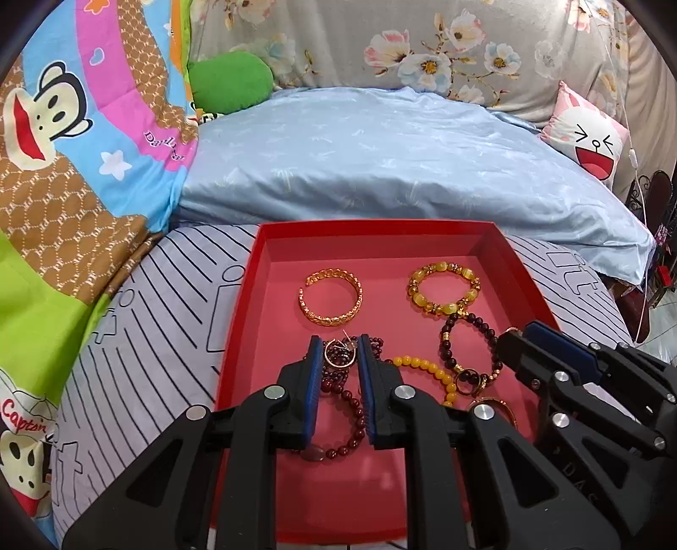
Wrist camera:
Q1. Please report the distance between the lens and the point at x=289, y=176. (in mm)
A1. Its depth is about 334 millimetres.

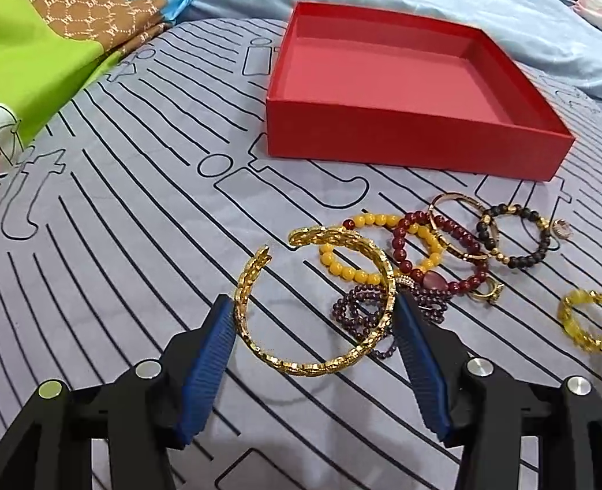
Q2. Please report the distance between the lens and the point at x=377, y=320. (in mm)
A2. Its depth is about 179 millimetres.

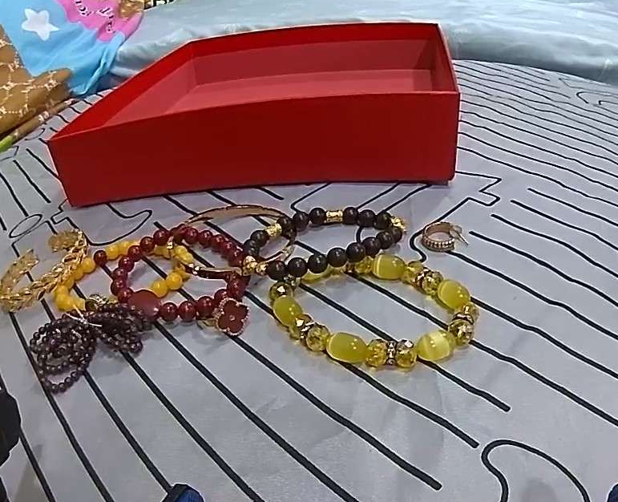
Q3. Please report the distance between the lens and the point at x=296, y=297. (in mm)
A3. Its depth is about 202 millimetres.

